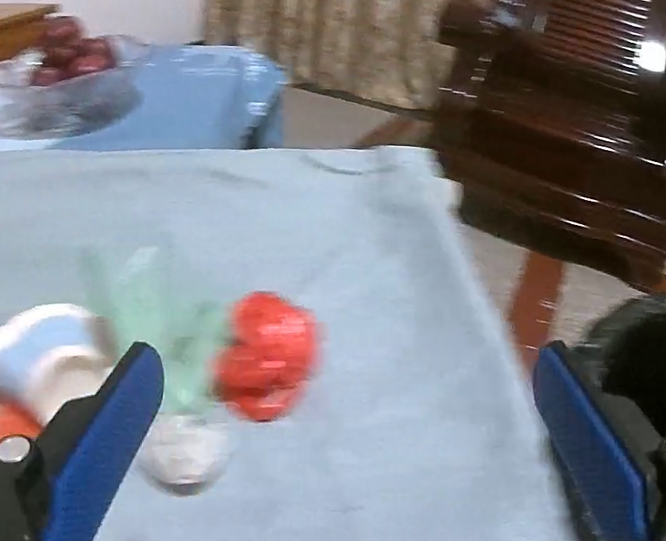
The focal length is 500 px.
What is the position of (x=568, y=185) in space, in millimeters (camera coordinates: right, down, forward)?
(631, -218, 1207)

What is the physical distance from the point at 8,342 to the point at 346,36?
2.20 m

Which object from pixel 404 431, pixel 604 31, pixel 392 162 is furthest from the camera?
pixel 604 31

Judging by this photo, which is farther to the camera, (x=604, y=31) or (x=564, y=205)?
(x=604, y=31)

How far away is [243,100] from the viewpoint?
0.88m

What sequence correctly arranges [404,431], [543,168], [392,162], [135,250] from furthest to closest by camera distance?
[543,168]
[392,162]
[135,250]
[404,431]

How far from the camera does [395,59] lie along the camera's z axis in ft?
6.87

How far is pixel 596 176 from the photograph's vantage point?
3.803 feet

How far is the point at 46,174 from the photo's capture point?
19.22 inches

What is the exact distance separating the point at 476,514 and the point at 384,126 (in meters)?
1.90

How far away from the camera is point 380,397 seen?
12.31 inches

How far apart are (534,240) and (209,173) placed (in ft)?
3.76

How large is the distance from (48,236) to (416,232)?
34.3 centimetres

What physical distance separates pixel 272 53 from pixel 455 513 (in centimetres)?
242.1

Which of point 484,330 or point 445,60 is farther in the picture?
point 445,60

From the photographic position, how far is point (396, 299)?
0.38m

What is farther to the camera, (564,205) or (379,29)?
(379,29)

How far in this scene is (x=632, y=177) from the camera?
3.640 feet

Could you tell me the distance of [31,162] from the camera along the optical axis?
0.50 metres

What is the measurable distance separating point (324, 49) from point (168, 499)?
228.0 cm

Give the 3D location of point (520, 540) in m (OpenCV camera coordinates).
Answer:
(0.100, 0.151, 0.230)

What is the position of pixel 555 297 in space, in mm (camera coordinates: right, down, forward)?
(566, 80, 1182)

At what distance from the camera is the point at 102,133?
60.9cm
